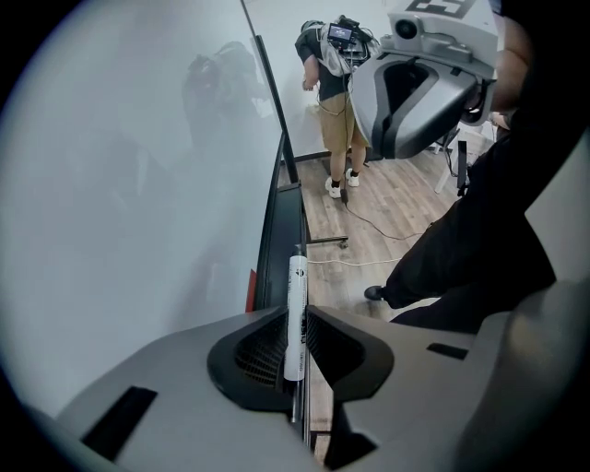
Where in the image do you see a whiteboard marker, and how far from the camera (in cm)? x=297, y=281, 11 cm
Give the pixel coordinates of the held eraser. not visible
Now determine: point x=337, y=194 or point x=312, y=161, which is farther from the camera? point x=312, y=161
